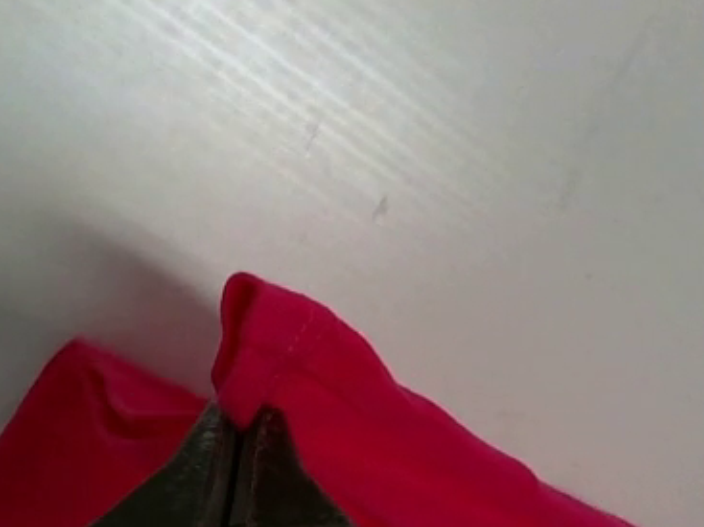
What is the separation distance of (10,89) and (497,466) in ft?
0.643

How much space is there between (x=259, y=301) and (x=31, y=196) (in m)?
0.071

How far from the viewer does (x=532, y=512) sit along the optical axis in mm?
272

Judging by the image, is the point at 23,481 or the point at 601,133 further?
the point at 601,133

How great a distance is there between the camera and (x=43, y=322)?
20.9 cm

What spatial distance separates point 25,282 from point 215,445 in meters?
0.119

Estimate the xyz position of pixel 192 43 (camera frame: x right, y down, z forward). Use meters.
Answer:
(-0.044, -0.060, 0.210)

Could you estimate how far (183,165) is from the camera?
0.215m

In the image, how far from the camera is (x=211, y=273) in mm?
223

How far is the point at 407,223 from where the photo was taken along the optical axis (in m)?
0.241

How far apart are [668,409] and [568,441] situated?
42mm

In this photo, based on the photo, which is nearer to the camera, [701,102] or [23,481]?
[23,481]

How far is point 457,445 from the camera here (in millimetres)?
256

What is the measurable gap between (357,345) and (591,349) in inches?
3.54

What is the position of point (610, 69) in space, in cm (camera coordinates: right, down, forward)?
(8.1, -6.0, 25.4)

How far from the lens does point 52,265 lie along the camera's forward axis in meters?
0.207

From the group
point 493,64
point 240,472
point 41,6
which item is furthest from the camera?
point 493,64

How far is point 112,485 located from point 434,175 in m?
0.135

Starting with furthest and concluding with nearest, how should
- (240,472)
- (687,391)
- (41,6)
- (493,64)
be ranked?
1. (687,391)
2. (493,64)
3. (41,6)
4. (240,472)

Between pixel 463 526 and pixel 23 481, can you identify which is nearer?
pixel 23 481

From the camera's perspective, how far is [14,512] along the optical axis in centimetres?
20.7

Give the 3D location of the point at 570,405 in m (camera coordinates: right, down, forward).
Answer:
(0.078, 0.051, 0.274)

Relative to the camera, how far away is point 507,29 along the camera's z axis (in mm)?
239
